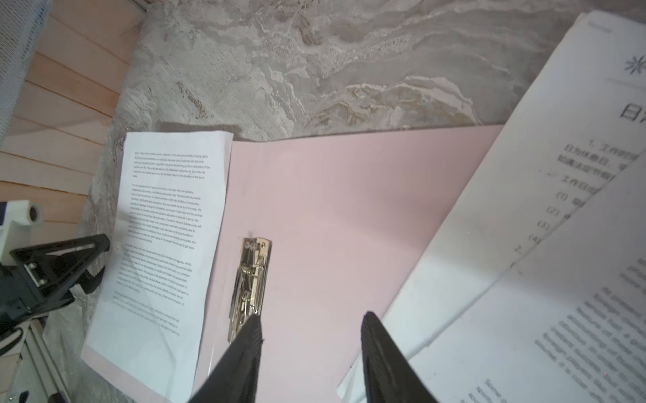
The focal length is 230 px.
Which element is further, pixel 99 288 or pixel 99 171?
pixel 99 171

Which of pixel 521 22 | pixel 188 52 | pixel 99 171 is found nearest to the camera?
pixel 521 22

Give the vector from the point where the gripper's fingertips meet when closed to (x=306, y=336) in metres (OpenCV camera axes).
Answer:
(0.001, 0.064, 0.105)

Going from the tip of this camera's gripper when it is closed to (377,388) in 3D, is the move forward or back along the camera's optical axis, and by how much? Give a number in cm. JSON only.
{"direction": "back", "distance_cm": 1.7}

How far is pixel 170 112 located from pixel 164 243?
0.209 metres

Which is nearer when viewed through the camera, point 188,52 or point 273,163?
point 273,163

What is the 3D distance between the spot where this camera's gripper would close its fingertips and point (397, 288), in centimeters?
10.6

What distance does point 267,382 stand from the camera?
209 millimetres

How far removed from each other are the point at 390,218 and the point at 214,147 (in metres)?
0.243

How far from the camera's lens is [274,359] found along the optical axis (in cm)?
21.0

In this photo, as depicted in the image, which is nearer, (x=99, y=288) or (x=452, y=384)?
(x=452, y=384)

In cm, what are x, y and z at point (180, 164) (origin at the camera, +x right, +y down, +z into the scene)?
(-18.7, -4.6, 33.4)

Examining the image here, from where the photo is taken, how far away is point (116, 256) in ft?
1.195

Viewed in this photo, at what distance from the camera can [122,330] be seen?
0.327m

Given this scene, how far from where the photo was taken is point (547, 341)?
133 mm

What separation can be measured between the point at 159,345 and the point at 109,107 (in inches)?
21.33

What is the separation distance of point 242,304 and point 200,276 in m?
0.074

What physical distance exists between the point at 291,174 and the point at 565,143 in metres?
0.206

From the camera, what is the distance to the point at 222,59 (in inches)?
13.32

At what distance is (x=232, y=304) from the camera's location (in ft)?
0.797

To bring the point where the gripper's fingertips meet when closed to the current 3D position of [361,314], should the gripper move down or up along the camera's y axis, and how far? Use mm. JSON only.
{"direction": "down", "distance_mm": 38}

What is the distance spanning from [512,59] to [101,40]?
0.740 meters

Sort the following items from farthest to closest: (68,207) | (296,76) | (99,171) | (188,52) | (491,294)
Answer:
(68,207) > (99,171) > (188,52) > (296,76) > (491,294)

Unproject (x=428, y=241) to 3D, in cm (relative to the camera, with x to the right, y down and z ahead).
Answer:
(9.1, 3.1, 16.9)

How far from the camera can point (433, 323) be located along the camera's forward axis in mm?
158

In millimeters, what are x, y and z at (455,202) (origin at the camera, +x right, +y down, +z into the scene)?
(109, 3, 166)

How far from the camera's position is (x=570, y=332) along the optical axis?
13.0 centimetres
